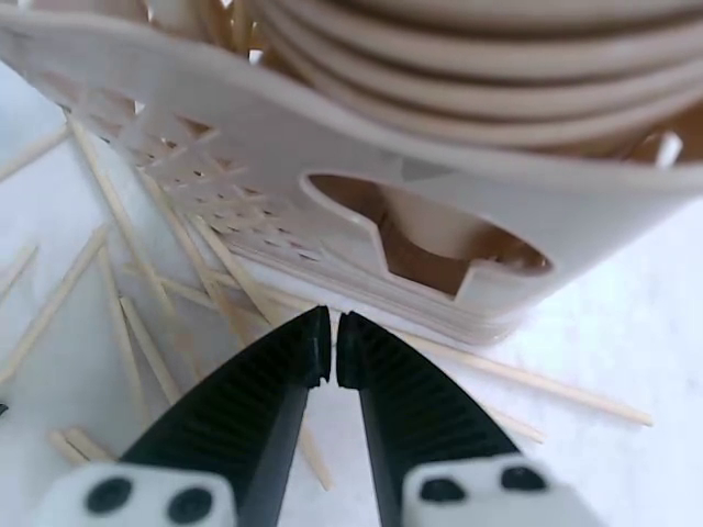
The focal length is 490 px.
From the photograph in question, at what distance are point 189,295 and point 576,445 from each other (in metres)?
0.176

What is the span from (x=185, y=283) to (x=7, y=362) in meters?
0.090

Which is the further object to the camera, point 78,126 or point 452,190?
point 78,126

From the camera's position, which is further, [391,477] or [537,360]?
[537,360]

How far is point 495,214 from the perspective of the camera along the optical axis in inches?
3.11

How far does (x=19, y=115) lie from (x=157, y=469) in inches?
10.69

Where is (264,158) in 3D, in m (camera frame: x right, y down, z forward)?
(-0.019, -0.021, 0.096)

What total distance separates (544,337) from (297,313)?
0.348 feet

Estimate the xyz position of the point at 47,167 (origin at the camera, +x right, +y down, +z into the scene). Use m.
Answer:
(-0.165, -0.050, 0.260)

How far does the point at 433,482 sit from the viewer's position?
7.7cm

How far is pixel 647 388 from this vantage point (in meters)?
0.197

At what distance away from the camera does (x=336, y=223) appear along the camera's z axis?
12.2 centimetres

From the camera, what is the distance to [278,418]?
0.316 ft

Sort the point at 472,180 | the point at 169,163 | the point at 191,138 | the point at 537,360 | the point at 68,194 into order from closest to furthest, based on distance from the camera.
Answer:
the point at 472,180 → the point at 191,138 → the point at 169,163 → the point at 537,360 → the point at 68,194

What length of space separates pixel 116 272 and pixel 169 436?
0.172 metres

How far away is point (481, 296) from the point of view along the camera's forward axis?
0.137m

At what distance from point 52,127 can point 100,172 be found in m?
0.043

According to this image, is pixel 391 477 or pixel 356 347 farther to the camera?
pixel 356 347

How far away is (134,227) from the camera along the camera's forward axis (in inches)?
9.58

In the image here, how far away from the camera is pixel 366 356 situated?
0.399ft

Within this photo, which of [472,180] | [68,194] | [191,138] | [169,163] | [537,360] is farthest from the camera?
[68,194]

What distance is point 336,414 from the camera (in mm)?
207

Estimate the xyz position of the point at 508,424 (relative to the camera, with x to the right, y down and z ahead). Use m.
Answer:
(0.058, 0.064, 0.198)
